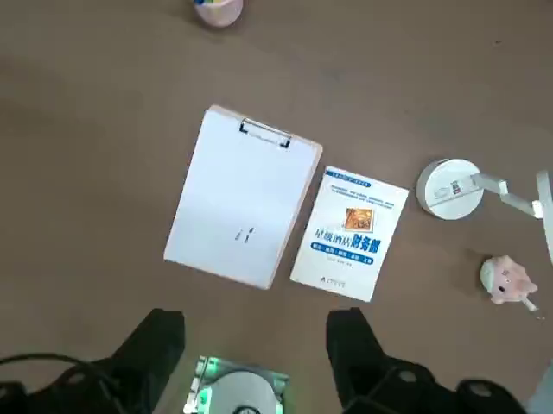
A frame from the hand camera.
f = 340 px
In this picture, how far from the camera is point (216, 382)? Roughly 703 millimetres.
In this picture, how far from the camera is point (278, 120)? Roughly 619 millimetres.
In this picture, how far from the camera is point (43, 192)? Roughly 620 millimetres.
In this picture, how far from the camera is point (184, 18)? Roughly 574 millimetres.
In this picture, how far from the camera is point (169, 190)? Roughly 633 millimetres.
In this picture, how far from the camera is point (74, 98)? Roughly 590 millimetres.
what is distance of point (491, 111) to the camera Around 640 millimetres.
